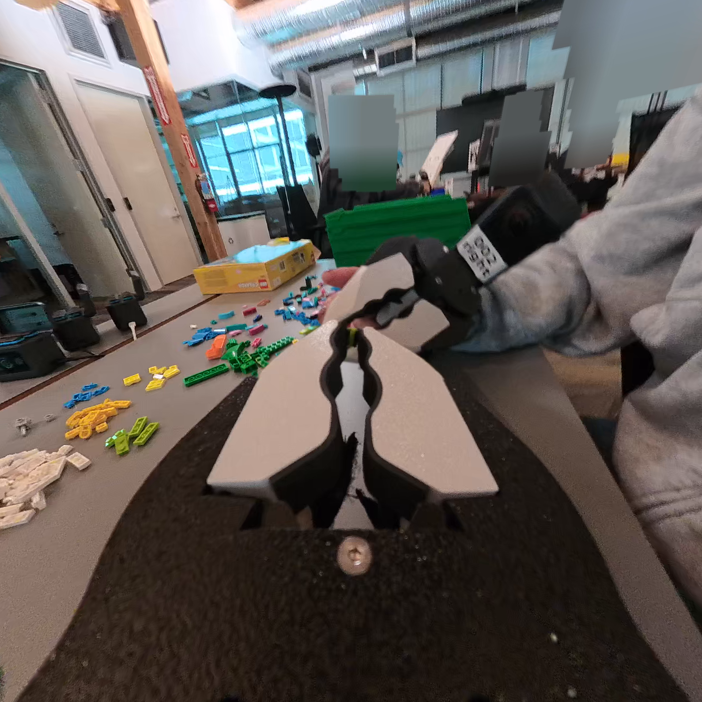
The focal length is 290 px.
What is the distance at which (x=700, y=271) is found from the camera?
0.186 meters

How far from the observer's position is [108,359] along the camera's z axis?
42.3 cm

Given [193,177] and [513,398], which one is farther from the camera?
[193,177]

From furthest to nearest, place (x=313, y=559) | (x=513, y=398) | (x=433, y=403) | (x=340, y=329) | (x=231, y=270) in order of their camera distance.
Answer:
(x=231, y=270) → (x=513, y=398) → (x=340, y=329) → (x=433, y=403) → (x=313, y=559)

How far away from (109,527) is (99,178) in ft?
16.129

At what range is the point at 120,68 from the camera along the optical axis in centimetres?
369.1

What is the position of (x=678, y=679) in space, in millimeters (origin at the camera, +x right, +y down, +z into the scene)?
(115, 115, 103)

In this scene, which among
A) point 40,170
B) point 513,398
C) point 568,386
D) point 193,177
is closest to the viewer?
point 513,398

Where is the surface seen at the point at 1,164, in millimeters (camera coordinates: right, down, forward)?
(-3940, -2099, 3318)

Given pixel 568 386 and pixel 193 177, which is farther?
pixel 193 177

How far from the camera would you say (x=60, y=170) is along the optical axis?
3.429 metres

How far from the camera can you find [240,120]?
4991mm

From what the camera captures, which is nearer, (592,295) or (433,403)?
(433,403)

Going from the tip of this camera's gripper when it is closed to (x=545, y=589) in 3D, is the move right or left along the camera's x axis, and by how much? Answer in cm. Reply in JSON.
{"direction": "right", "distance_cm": 3.0}

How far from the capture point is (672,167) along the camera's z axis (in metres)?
0.228

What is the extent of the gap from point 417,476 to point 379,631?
2.9cm

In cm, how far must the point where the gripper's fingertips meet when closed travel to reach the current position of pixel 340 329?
2.3

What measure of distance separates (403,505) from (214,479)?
44mm

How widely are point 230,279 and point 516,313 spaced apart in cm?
57.6

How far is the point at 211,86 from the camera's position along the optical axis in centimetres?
399.3

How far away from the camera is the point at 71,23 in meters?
3.227

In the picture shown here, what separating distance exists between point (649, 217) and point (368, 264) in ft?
0.782

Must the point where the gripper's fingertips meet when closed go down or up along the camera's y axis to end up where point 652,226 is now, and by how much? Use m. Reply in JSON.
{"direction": "up", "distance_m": 0.090}

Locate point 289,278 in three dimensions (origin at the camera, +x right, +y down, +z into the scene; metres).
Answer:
(-0.148, -0.174, 0.702)

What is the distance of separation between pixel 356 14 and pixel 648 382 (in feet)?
17.812

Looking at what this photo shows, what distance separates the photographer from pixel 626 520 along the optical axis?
0.491 feet

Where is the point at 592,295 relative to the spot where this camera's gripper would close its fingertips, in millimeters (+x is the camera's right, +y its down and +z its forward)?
(229, -43, 137)
